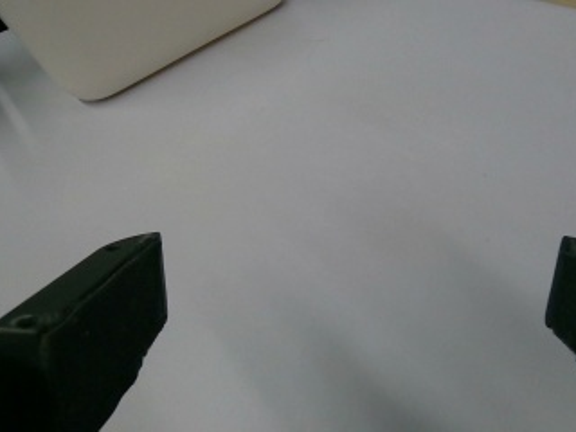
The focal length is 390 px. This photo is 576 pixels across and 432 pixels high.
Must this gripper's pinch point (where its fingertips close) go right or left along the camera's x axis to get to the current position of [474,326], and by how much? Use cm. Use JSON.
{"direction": "right", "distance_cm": 6.4}

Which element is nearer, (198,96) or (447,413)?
(447,413)

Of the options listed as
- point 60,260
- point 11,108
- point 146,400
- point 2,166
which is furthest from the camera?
point 11,108

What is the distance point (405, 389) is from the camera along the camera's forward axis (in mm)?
156

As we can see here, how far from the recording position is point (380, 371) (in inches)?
6.39

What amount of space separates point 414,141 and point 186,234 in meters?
0.15

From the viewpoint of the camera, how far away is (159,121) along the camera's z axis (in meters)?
0.32

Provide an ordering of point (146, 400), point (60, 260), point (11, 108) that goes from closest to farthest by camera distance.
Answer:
point (146, 400)
point (60, 260)
point (11, 108)

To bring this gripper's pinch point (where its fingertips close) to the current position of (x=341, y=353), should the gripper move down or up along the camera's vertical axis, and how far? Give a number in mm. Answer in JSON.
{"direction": "down", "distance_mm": 54}

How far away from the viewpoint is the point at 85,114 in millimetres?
351

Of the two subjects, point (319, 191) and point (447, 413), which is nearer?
point (447, 413)

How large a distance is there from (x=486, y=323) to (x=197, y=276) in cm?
14.6

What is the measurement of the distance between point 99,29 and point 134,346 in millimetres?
315

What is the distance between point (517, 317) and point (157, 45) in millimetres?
341

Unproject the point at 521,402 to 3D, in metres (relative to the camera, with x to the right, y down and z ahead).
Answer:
(0.089, 0.071, 0.142)

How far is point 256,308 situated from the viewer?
0.642 feet

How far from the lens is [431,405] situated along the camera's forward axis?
0.15m

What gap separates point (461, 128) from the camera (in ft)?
0.80

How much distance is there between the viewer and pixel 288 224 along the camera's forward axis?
22.4cm

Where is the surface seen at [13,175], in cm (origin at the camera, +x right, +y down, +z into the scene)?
(-21.1, -3.1, 31.6)

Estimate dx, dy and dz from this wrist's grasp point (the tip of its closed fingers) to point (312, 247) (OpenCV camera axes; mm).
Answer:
(-4, 10, 99)

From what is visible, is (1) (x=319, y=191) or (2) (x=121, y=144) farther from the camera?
(2) (x=121, y=144)

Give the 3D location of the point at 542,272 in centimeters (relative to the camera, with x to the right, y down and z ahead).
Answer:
(11.7, 2.6, 17.1)

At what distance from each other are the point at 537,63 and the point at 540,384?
9.05 inches

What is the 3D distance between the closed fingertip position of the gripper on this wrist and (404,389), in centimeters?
8.4

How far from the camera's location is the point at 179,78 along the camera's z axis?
0.36m

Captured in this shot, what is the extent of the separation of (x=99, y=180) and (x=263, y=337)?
0.18 m
